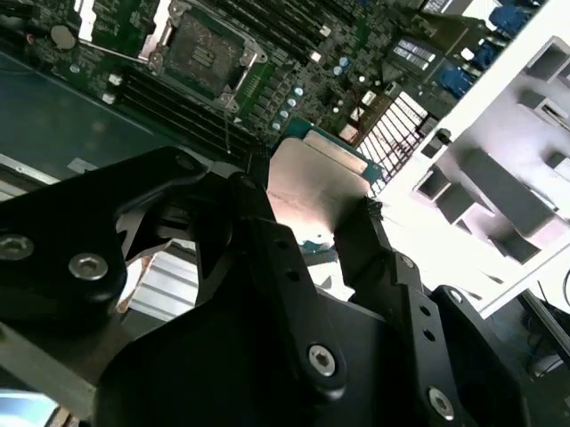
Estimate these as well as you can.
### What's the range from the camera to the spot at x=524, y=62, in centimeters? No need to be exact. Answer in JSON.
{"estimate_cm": 19}

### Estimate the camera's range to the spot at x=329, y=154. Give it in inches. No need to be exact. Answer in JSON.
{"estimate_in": 5}

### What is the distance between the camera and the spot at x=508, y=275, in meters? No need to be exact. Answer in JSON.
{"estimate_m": 0.51}

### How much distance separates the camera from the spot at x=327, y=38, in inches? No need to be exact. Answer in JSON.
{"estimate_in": 12}

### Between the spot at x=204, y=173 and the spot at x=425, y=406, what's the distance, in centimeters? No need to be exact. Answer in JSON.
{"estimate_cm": 8}

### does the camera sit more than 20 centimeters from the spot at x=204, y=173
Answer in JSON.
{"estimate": false}

